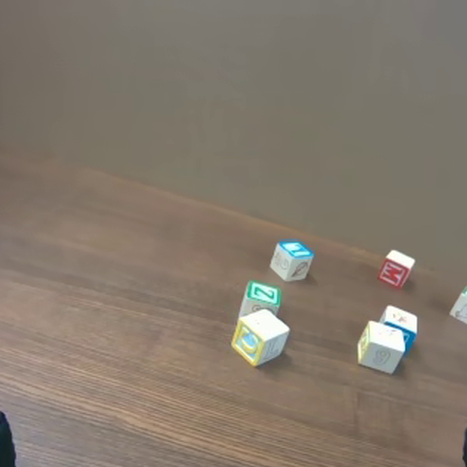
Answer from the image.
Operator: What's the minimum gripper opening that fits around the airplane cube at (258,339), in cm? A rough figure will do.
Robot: Approx. 4 cm.
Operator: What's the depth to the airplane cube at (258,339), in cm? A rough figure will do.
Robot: Approx. 37 cm.
